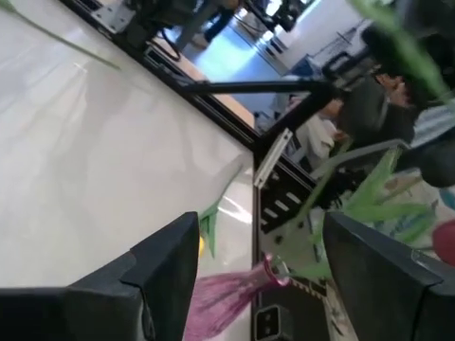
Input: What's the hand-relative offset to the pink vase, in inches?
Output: left: 0.8 inches, down: 7.3 inches, forward: 7.0 inches
